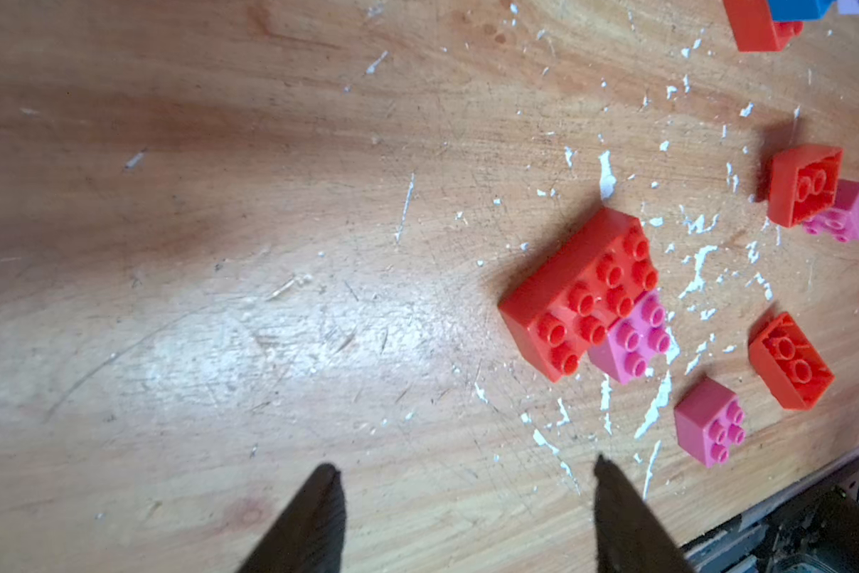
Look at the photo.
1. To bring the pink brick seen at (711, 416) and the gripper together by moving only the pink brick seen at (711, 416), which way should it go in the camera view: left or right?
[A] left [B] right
A
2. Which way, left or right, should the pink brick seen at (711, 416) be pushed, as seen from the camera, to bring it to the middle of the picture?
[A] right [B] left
B
